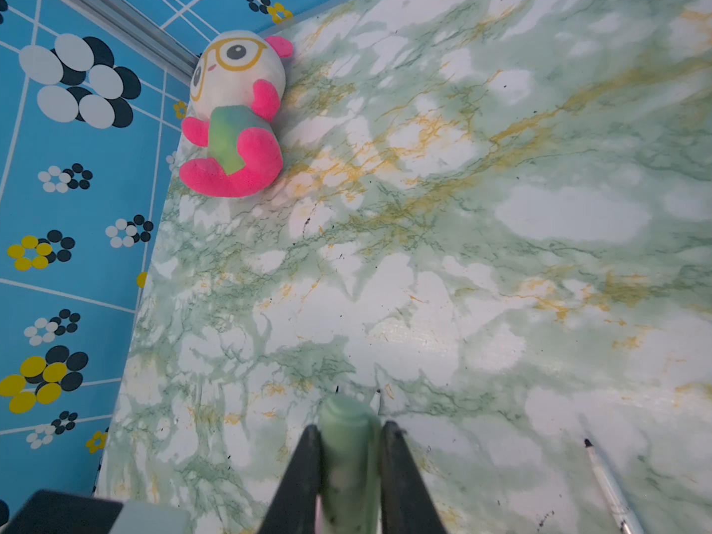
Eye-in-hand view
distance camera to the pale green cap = 3 inches
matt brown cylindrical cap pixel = not in frame
